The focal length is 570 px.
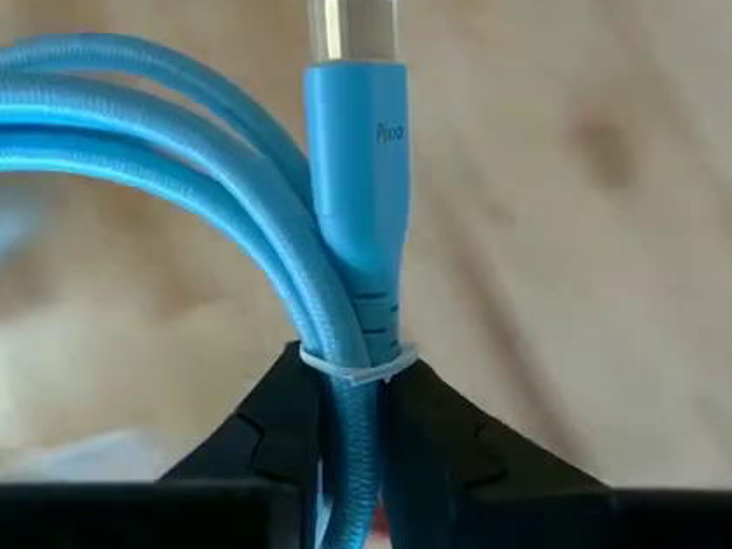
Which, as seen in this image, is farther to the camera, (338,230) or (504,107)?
(504,107)

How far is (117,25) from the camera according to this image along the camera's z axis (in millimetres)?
274

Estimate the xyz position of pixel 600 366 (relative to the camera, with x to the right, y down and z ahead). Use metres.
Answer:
(0.098, 0.039, 0.253)

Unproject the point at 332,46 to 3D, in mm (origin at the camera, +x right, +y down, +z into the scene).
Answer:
(-5, -32, 79)

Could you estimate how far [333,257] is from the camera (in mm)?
87

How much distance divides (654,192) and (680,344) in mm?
63

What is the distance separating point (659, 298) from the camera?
245mm

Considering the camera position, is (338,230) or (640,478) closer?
(338,230)

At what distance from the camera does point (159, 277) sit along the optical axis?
0.286 meters

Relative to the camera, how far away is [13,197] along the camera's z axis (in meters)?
0.296

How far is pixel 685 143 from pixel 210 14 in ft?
0.704

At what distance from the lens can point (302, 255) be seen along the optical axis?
0.278 feet

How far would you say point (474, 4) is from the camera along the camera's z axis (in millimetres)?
244

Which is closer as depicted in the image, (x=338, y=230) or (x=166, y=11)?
(x=338, y=230)

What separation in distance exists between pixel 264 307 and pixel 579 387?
14.8 centimetres

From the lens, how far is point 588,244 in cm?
24.8
